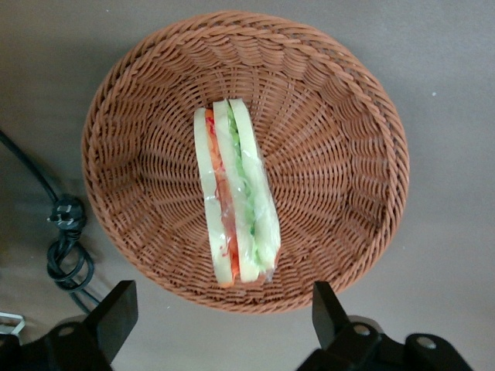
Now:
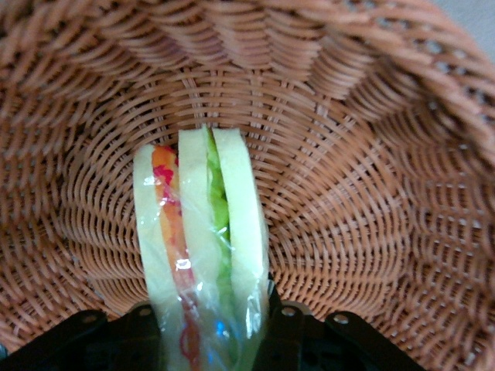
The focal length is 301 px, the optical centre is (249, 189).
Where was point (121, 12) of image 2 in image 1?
[193, 42]
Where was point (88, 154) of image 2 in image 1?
[160, 119]
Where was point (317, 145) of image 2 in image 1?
[290, 106]
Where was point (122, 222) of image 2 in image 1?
[179, 160]
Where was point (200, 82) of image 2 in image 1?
[225, 74]
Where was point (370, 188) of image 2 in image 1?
[322, 130]
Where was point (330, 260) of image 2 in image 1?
[303, 177]
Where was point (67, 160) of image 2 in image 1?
[147, 124]
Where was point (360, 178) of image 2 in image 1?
[315, 124]
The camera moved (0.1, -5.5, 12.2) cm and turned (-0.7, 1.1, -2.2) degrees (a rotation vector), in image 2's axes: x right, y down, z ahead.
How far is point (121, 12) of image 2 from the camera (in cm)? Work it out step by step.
In image 1: (193, 42)
Lens distortion: small
With the camera's turn undone = (193, 42) rotated by (0.7, -1.1, 2.2) degrees = (192, 35)
Disparity in x = 192 − 121 = 71 px
Pixels from centre = 192 − 249 = -57 px
Depth = (focal length × move right − pixels from centre × move ahead) ÷ disparity = (301 × 0.1 − (-57) × 12.2) ÷ 71 = (30.1 − (-695.4)) ÷ 71 = 725.5 ÷ 71 = 10.2 cm
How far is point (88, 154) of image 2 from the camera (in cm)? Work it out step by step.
In image 1: (160, 119)
Lens distortion: small
With the camera's turn undone = (160, 119) rotated by (0.7, -1.1, 2.2) degrees = (156, 111)
Disparity in x = 156 − 88 = 68 px
Pixels from centre = 156 − 249 = -93 px
Depth = (focal length × move right − pixels from centre × move ahead) ÷ disparity = (301 × 0.1 − (-93) × 12.2) ÷ 68 = (30.1 − (-1134.6)) ÷ 68 = 1164.7 ÷ 68 = 17.1 cm
